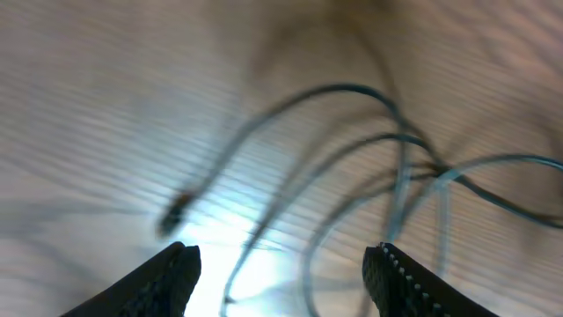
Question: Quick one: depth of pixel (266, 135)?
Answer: around 19.8 cm

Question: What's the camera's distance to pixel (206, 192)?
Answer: around 20.3 cm

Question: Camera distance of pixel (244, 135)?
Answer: around 19.6 cm

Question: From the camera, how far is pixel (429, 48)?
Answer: around 19.5 cm

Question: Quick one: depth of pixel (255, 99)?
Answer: around 19.2 cm

